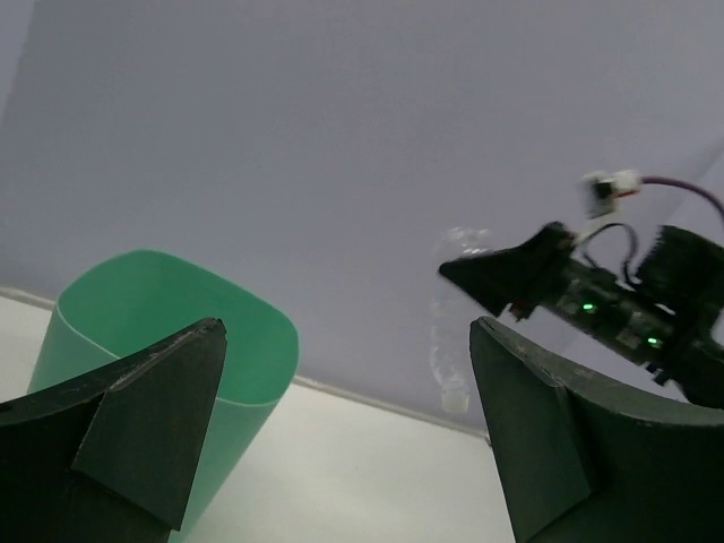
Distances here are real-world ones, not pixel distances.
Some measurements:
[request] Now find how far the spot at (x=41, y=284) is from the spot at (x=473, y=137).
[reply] 775 millimeters
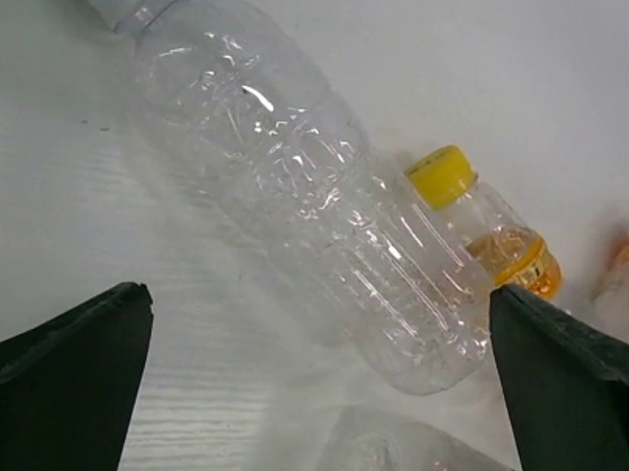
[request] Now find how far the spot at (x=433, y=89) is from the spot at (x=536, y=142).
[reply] 92 millimeters
